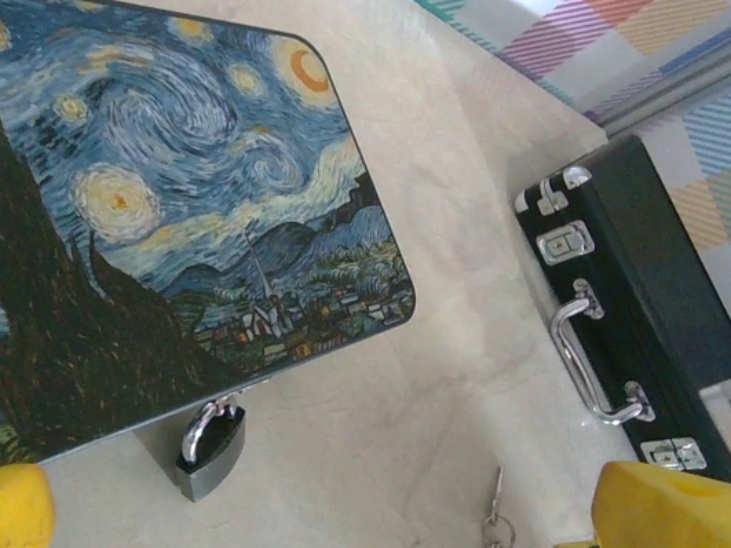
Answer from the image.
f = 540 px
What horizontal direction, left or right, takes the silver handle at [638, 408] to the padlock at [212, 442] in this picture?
Left.
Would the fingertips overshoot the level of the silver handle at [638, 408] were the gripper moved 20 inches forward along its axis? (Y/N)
Y.
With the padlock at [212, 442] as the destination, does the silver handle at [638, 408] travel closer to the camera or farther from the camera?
Closer.
